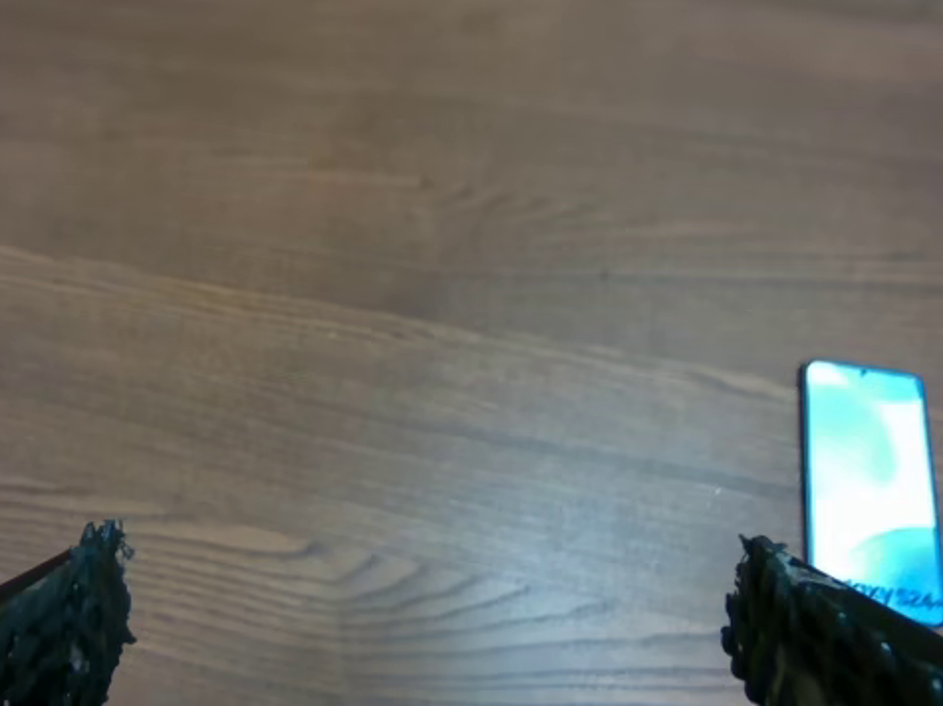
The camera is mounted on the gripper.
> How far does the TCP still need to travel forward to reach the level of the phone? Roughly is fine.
23cm
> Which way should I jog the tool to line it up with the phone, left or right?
Right
